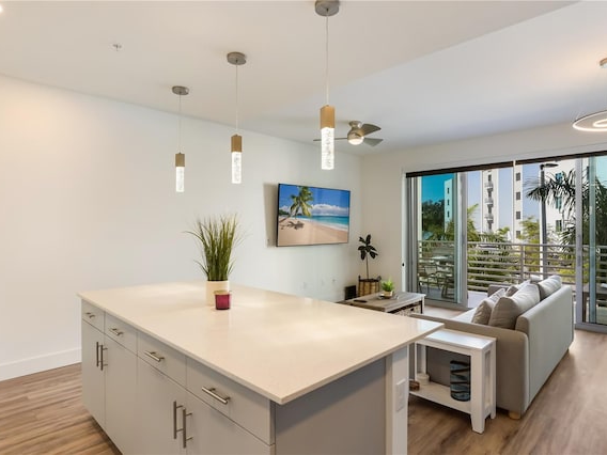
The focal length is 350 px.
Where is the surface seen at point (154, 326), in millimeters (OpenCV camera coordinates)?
(-698, 464, 1685)

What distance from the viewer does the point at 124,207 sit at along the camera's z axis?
3.73 m

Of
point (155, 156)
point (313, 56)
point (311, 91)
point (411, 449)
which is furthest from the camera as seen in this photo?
point (155, 156)

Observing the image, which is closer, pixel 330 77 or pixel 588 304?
pixel 330 77

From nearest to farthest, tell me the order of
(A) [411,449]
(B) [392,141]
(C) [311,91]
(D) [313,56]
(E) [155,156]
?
(A) [411,449], (D) [313,56], (C) [311,91], (E) [155,156], (B) [392,141]

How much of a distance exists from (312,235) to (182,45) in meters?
3.65

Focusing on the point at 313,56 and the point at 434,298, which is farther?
the point at 434,298

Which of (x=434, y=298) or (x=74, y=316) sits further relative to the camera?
(x=434, y=298)

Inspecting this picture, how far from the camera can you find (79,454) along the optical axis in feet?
6.91

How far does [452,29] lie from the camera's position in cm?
216

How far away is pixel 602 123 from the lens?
2985mm

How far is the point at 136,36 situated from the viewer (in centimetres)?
238

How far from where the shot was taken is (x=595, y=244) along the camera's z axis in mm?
4596

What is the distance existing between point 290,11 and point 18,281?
3.17m

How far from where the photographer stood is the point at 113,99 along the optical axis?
3637 millimetres

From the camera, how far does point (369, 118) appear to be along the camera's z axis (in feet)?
14.2

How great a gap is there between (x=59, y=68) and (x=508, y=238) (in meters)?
6.55

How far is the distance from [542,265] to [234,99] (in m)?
5.21

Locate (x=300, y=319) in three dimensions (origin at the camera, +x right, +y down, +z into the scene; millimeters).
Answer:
(-12, 466, 1790)

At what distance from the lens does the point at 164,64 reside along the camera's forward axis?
2.79m

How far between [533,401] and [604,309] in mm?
2846

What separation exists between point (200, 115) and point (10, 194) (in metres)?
1.95

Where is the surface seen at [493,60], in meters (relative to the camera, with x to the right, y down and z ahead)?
(1.55, -1.36, 2.85)
